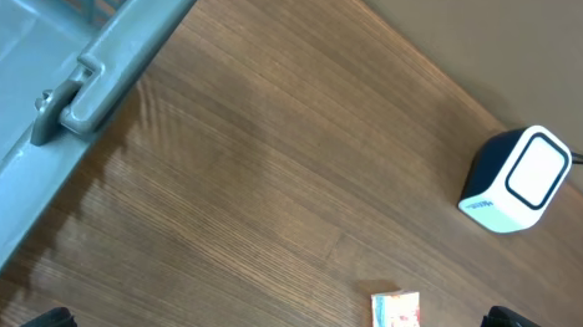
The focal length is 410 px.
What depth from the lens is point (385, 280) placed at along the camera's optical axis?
18.55 inches

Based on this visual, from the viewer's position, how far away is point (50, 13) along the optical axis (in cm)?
38.0

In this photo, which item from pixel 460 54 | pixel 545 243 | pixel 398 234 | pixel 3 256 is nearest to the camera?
pixel 3 256

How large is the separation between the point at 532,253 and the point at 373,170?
0.29 metres

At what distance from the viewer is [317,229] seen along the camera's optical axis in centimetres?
44.9

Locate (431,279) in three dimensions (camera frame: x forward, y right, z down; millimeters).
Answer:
(498, 174, 144)

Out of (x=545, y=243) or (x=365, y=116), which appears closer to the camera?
(x=365, y=116)

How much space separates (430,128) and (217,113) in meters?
0.29

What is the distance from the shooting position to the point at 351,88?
19.88 inches

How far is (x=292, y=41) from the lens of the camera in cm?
48.4

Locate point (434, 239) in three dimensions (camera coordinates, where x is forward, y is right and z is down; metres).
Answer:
(0.511, 0.180, 0.097)

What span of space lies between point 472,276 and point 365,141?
0.23 metres

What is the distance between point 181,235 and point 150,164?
76 millimetres

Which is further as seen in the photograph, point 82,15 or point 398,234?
point 398,234

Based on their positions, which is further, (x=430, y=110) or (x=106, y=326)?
(x=430, y=110)

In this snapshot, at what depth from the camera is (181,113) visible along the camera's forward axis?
1.358 feet

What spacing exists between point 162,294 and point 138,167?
123 millimetres

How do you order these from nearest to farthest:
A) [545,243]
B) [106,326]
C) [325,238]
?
1. [106,326]
2. [325,238]
3. [545,243]

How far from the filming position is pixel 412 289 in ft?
1.59

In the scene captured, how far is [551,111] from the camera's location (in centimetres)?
55.0

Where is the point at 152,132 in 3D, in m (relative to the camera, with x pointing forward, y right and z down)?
(0.399, -0.137, -0.031)

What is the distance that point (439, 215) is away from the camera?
0.52 meters

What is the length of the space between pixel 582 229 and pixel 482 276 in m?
0.23
